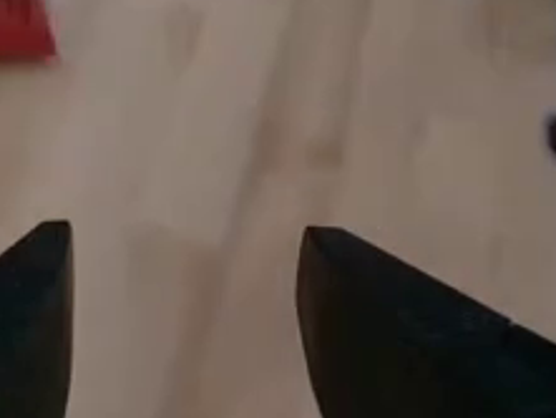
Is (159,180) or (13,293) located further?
(159,180)

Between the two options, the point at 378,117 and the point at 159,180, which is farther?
the point at 378,117

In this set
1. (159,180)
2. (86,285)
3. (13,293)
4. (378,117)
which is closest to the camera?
(13,293)

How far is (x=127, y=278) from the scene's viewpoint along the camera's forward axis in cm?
34.3

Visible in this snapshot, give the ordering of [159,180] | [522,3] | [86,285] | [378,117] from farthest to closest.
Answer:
[522,3] > [378,117] > [159,180] > [86,285]

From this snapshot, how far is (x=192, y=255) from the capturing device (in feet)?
1.197

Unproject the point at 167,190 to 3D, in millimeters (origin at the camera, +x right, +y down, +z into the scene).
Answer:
(-51, -9, 371)

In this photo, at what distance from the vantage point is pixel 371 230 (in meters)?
0.424

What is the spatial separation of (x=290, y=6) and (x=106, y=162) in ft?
0.544

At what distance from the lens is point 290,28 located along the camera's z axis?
1.505 feet

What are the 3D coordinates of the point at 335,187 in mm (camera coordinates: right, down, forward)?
(27, -12, 425)

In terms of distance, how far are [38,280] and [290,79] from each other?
368mm

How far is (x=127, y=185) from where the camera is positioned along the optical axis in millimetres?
362

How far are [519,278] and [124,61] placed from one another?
0.775ft

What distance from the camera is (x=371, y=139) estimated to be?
0.451m

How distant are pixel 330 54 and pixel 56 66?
165mm

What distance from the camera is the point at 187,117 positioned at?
395 millimetres

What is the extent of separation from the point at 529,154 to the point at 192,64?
0.218 meters

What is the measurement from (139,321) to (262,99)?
0.143 m

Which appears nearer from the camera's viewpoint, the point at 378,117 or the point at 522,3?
the point at 378,117

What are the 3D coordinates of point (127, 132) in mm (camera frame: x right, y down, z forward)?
(-70, -36, 373)

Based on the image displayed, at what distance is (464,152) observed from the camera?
485 mm

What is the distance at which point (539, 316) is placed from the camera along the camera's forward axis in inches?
18.05
